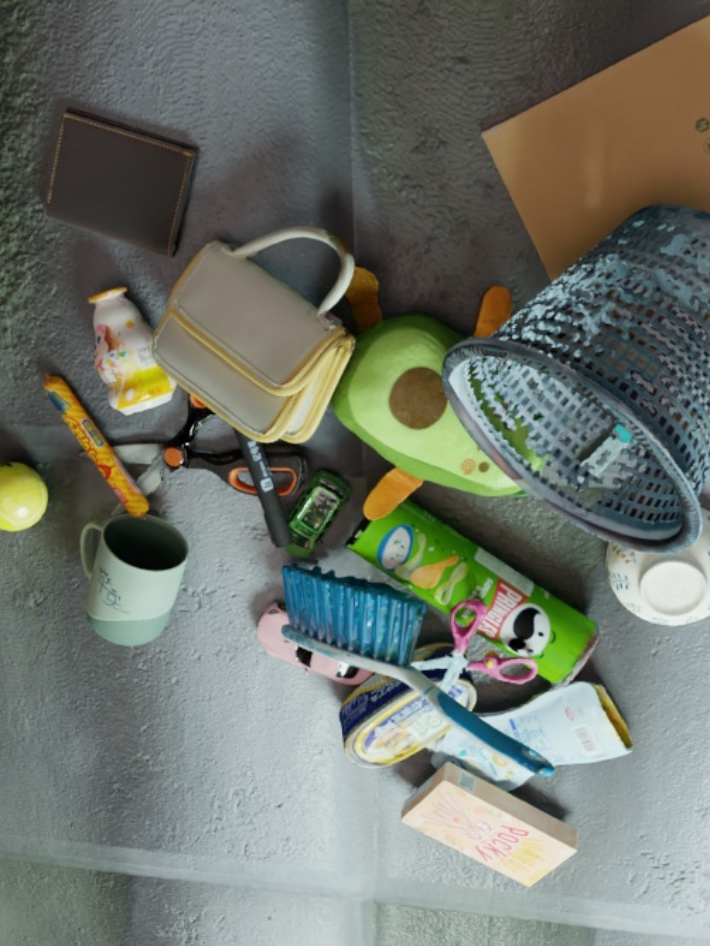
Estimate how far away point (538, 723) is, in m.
1.230
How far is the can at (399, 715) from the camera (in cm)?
124.1
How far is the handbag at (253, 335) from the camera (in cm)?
107.6
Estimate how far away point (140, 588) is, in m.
1.196
